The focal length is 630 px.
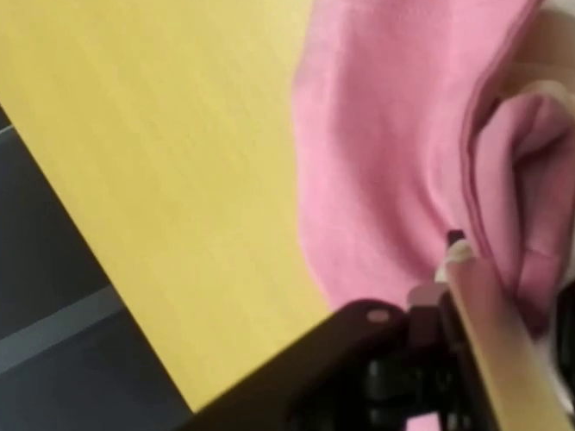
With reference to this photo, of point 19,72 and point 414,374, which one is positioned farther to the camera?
point 19,72

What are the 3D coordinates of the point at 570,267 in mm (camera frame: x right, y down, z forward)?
(66, 12, 140)

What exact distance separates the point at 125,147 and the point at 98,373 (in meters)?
0.413

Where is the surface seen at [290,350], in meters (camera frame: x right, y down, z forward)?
(0.001, 0.022, 0.108)

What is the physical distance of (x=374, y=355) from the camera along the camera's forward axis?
0.359ft

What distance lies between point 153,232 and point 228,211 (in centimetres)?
15.0

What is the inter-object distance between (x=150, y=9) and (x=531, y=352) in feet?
1.848

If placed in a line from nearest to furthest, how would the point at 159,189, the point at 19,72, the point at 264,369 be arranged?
1. the point at 264,369
2. the point at 159,189
3. the point at 19,72

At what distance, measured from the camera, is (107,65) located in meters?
0.675

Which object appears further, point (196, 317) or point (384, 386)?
point (196, 317)

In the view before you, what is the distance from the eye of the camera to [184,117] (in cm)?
62.2

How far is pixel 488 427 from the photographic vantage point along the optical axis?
0.081m

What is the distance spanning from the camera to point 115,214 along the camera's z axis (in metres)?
0.787

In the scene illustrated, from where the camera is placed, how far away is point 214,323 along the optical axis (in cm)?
73.3

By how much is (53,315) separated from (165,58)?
524 millimetres

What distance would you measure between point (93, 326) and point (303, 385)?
95.6 cm

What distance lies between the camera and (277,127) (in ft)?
1.762

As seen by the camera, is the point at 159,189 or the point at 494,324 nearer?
the point at 494,324

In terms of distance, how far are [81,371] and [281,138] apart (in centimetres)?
58.9

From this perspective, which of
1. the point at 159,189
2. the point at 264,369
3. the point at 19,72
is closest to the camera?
the point at 264,369

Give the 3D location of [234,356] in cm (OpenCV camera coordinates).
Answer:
(-5.6, 15.6, 72.8)

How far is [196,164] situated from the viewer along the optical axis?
638mm

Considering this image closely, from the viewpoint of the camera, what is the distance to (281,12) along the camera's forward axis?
1.591ft
